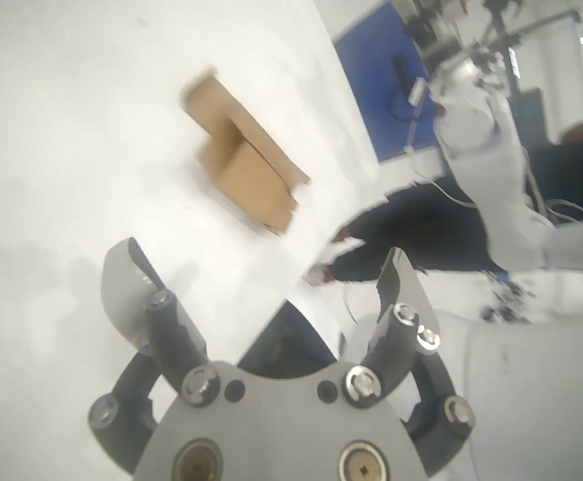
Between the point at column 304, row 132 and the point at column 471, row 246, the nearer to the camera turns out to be the point at column 304, row 132.
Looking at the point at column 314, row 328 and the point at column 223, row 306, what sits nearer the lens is the point at column 223, row 306.
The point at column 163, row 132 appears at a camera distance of 9.9 inches.
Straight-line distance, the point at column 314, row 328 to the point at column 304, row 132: 28.6 inches.
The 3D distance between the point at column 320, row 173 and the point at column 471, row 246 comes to 25.4 inches.
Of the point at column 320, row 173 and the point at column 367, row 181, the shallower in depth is the point at column 320, row 173.
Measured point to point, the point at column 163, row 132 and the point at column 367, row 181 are 19.8 inches apart.
